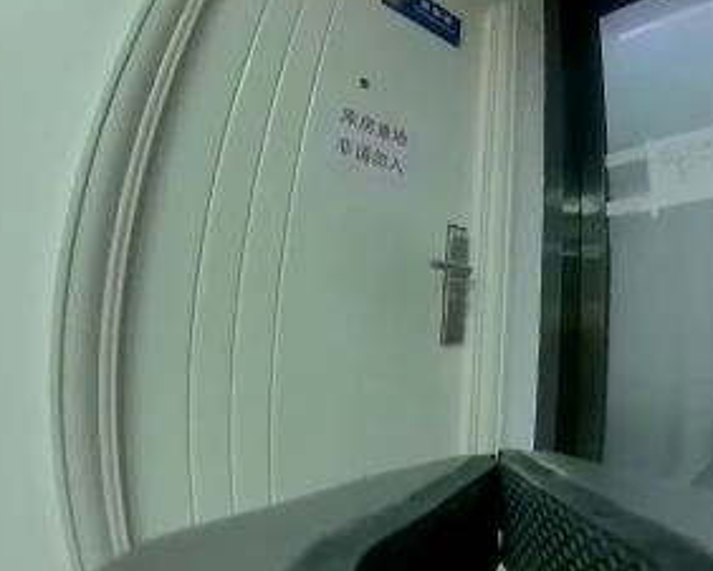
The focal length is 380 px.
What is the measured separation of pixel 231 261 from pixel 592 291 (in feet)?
3.483

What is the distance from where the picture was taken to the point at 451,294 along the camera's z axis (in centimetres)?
101.7

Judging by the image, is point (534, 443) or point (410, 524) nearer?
point (410, 524)

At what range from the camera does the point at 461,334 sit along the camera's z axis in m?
1.029

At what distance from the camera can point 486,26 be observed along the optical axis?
1.121 meters

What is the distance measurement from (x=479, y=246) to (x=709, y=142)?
78.7 cm

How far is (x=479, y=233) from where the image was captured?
3.445ft

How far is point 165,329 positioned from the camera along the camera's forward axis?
2.411 ft

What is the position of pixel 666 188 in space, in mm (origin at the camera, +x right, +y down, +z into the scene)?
(923, -306, 886)

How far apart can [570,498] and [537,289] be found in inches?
47.22

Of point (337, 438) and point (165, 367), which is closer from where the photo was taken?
point (165, 367)

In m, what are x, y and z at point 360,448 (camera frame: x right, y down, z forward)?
(-0.005, 0.383, 0.891)

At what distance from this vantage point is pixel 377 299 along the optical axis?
36.67 inches

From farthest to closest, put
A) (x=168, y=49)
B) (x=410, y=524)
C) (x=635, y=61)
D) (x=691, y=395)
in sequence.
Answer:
(x=635, y=61) → (x=691, y=395) → (x=168, y=49) → (x=410, y=524)

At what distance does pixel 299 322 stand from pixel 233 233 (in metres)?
0.224

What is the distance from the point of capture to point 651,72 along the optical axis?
935 millimetres

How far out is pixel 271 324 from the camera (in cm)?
82.2

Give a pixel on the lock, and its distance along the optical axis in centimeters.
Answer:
(453, 286), 102.3 centimeters
